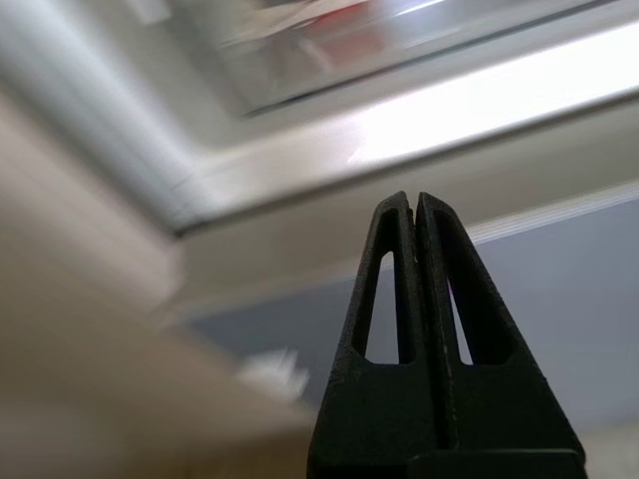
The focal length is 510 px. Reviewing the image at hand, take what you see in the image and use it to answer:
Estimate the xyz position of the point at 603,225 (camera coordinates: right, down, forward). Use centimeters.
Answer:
(17.8, -0.9, 30.5)

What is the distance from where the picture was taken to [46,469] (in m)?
0.930

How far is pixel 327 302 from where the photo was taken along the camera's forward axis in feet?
1.115

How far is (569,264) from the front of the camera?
340 millimetres

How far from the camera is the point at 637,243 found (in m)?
0.331

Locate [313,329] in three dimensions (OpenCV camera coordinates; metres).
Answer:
(-0.004, 0.065, 0.374)

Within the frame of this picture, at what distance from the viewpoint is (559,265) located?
0.337m

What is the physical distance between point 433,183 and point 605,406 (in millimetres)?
651

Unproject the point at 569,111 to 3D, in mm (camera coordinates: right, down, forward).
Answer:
(154, -79, 300)

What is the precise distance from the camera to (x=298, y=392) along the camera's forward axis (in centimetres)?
48.8

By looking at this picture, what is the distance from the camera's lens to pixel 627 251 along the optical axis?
338 mm

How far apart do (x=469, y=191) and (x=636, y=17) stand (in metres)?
0.132

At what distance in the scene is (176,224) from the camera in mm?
354

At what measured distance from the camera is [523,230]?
0.289 meters
